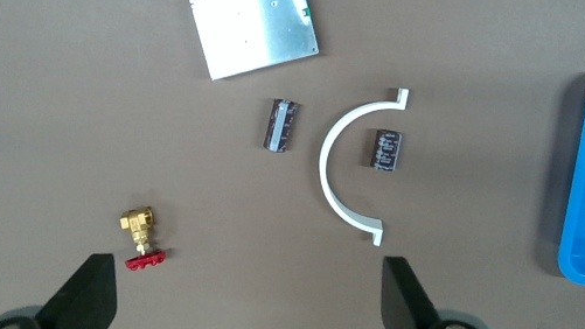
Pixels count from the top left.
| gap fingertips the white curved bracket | 43 cm |
